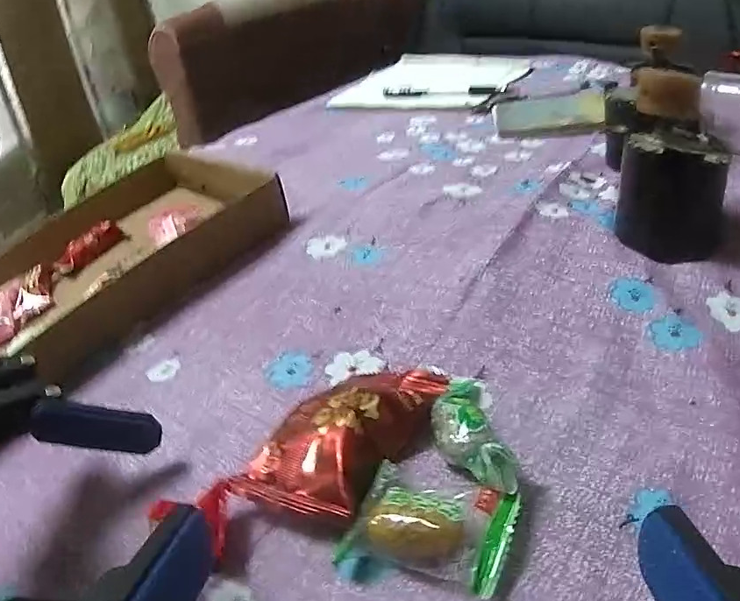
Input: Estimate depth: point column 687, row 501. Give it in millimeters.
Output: 143 mm
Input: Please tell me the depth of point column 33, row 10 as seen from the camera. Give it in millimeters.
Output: 2366 mm
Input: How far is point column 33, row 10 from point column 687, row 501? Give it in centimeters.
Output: 354.8 cm
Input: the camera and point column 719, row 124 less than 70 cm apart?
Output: Yes
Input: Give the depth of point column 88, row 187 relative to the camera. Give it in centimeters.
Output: 221.1 cm
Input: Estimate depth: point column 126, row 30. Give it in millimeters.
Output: 2869 mm
